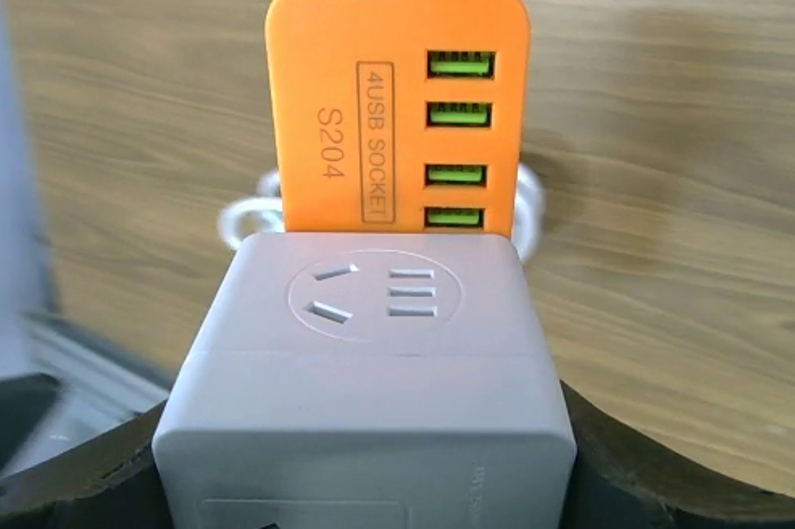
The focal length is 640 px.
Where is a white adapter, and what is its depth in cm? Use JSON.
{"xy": [363, 441], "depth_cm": 8.5}
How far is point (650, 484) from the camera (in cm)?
7.7
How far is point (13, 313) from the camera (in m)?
0.59
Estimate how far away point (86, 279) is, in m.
0.51
